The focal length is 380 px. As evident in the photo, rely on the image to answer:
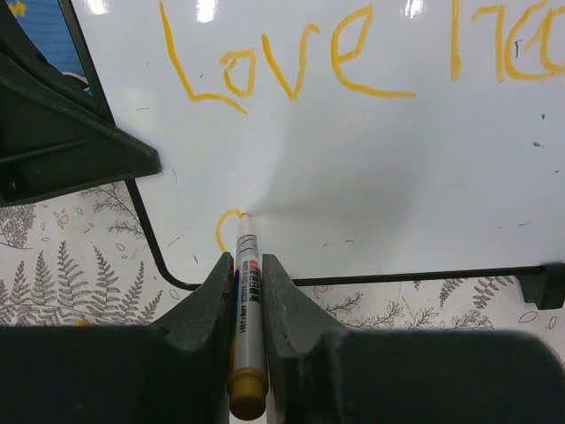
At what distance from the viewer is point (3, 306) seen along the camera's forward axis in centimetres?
27.5

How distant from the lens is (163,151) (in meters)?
0.194

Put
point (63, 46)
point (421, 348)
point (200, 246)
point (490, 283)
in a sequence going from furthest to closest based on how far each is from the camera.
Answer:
point (63, 46)
point (490, 283)
point (200, 246)
point (421, 348)

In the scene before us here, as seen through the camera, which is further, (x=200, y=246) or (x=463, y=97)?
(x=200, y=246)

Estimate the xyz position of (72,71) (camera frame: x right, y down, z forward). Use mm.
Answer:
(-192, -128, 334)

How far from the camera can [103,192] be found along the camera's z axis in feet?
0.998

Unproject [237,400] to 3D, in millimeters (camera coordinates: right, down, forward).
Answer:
(-10, 40, 81)

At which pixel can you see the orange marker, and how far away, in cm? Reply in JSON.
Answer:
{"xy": [245, 242], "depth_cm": 15.6}

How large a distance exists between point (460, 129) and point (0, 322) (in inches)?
13.11

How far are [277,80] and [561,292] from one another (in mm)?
198

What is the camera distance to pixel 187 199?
209 mm

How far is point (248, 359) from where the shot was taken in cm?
8.9

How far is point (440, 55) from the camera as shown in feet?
0.545

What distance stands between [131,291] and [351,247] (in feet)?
0.533

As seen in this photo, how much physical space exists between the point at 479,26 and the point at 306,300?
0.446ft

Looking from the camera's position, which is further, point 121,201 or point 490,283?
point 121,201

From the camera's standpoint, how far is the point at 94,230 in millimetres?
292

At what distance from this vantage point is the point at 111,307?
0.882ft
